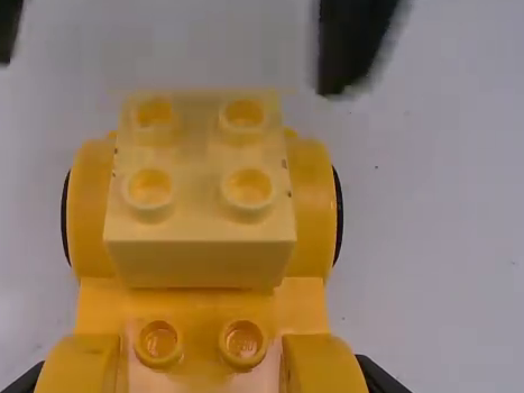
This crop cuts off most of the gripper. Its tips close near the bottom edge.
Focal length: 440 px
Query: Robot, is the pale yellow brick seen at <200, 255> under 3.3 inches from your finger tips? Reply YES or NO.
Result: YES.
